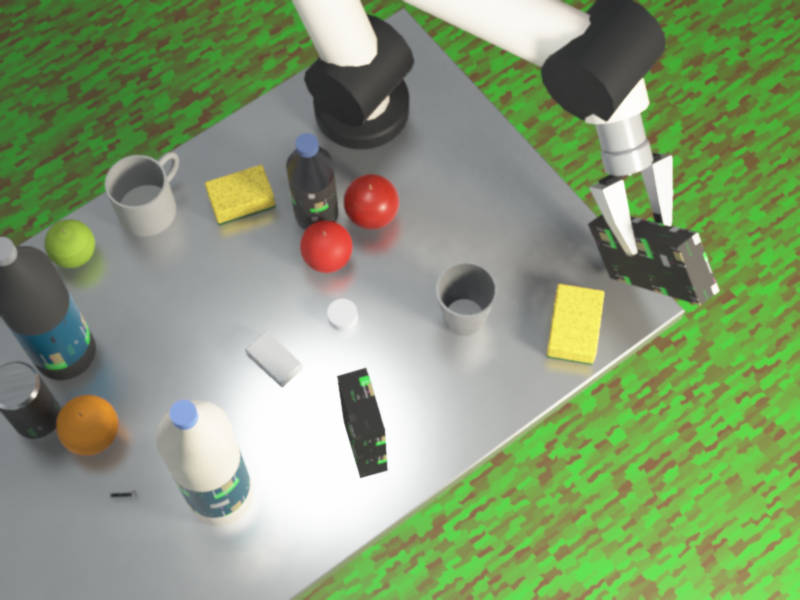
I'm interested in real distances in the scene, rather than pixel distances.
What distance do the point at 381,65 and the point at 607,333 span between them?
0.490m

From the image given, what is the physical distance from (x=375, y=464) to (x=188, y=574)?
0.912ft

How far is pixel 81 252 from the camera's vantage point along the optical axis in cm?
184.6

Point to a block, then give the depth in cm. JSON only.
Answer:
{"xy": [274, 359], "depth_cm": 180.0}

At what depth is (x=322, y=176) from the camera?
178.5 cm

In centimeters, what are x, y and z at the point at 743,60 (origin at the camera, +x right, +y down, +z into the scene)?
(80.2, -55.9, 309.0)

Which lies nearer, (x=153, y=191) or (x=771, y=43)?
(x=153, y=191)

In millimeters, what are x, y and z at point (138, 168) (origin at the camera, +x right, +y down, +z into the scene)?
(-374, -188, 1896)

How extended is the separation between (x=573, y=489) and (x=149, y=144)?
1226mm

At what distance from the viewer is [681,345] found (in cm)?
278.8

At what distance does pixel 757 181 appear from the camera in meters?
2.953

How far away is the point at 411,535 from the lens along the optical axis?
8.603 feet

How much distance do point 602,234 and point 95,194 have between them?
1.504m

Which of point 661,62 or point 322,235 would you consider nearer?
point 322,235

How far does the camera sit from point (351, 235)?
1.906 m

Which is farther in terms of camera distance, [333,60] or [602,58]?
[333,60]

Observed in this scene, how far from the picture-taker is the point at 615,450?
2.692 meters

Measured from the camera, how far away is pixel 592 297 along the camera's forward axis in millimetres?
1821

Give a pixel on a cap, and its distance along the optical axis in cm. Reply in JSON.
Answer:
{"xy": [342, 315], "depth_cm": 183.2}
